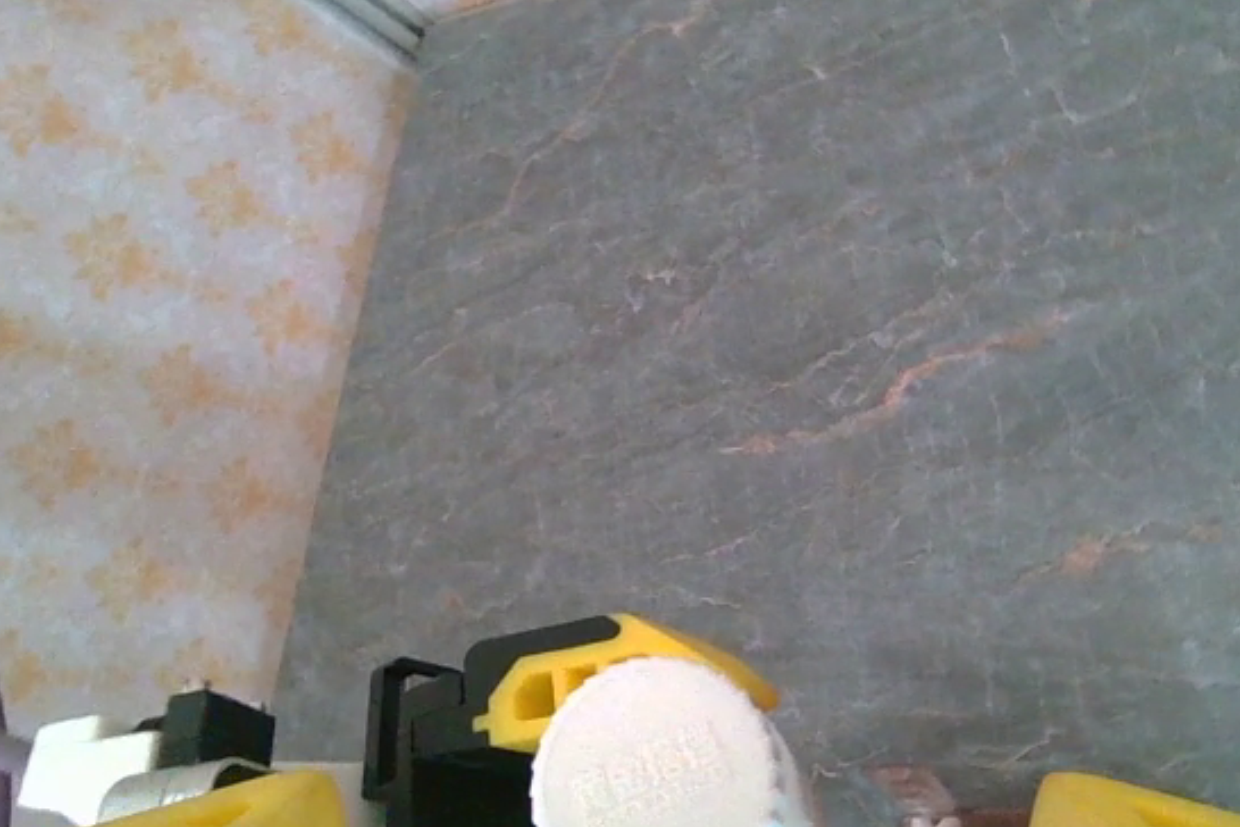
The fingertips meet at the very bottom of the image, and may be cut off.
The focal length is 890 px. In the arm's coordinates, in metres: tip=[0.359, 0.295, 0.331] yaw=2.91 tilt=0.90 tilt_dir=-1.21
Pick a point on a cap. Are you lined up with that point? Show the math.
Cap: pixel (659, 791)
Where the gripper would land if it went straight down: (1152, 738)
Gap right in the picture ≈ -0.033 m
Gap up in the picture ≈ -0.002 m
Picture right, in the arm's axes = (cos(yaw), sin(yaw)) = (cos(2.91), sin(2.91)) = (-0.973, 0.230)
Picture up, in the arm's axes = (-sin(yaw), cos(yaw)) = (-0.230, -0.973)
Move = gap right * picture right + gap up * picture up = -0.033 * (-0.973, 0.230) + (-0.002) * (-0.230, -0.973) = (0.033, -0.006) m
Target = tip + move = (0.359, 0.295) + (0.033, -0.006) = (0.392, 0.289) m
Distance to move = sqrt(0.033^2 + (-0.006)^2) = 0.034 m
Lined up (within 0.02 m)? 0.034 >= 0.02, so no
